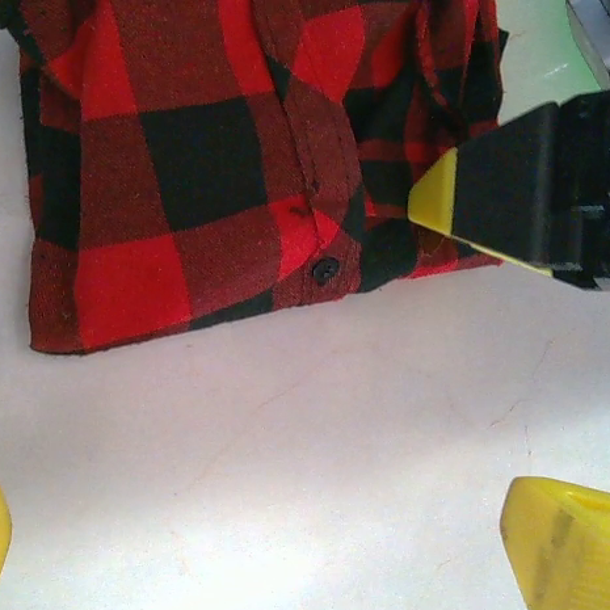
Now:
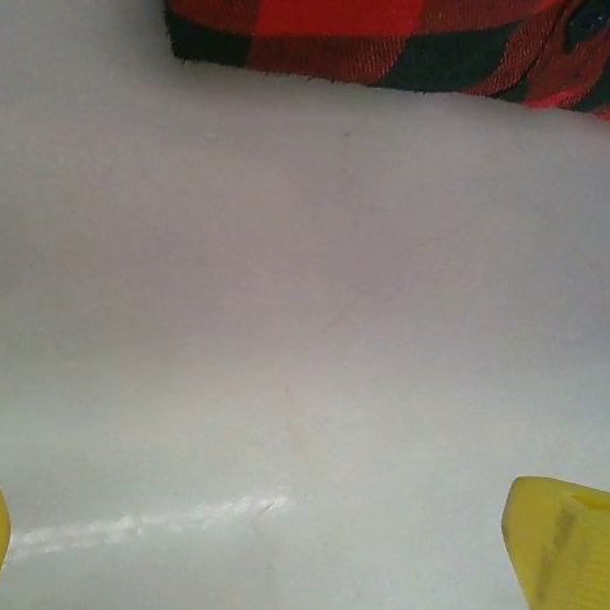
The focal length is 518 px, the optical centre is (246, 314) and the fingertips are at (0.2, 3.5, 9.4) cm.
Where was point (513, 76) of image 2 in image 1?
[293, 301]
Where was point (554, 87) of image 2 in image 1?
[330, 296]
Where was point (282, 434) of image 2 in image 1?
[174, 564]
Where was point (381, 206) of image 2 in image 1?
[227, 385]
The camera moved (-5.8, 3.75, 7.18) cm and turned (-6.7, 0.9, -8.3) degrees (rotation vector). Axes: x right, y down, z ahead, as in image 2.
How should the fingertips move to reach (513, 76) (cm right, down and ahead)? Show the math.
Same point in image 1: (293, 301)
Lens distortion: small
Corrected for the turn = (293, 301) rotated by (6.7, -0.9, 8.3) degrees = (291, 247)
Parallax in x = 291 - 513 = -222 px
Pixels from centre = 291 - 246 = 45 px
Depth = (focal length · move right - pixels from centre · move ahead) / parallax = (518 · (-5.8) - 45 · 7.18) / (-222) = (-3004.4 - 323.1) / (-222) = -3327.5 / (-222) = 15.0 cm
Right of the camera ≈ 7.9 cm
Down from the camera ≈ -7.0 cm
From the fingertips = (right, down, depth) - fingertips = (7.9, -7.0, 15.0) - (0.2, 3.5, 9.4) = (7.7, -10.5, 5.6) cm
Between the fingers? no
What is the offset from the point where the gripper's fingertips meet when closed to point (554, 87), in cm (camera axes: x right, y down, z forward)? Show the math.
Same point in image 1: (330, 296)
Lens distortion: small
Corrected for the turn = (330, 296) rotated by (6.7, -0.9, 8.3) degrees = (329, 247)
Parallax in x = 329 - 554 = -225 px
Pixels from centre = 329 - 246 = 83 px
Depth = (focal length · move right - pixels from centre · move ahead) / parallax = (518 · (-5.8) - 83 · 7.18) / (-225) = (-3004.4 - 595.94) / (-225) = -3600.34 / (-225) = 16.0 cm
Right of the camera ≈ 9.7 cm
Down from the camera ≈ -7.1 cm
From the fingertips = (right, down, depth) - fingertips = (9.7, -7.1, 16.0) - (0.2, 3.5, 9.4) = (9.5, -10.6, 6.6) cm
Between the fingers? no
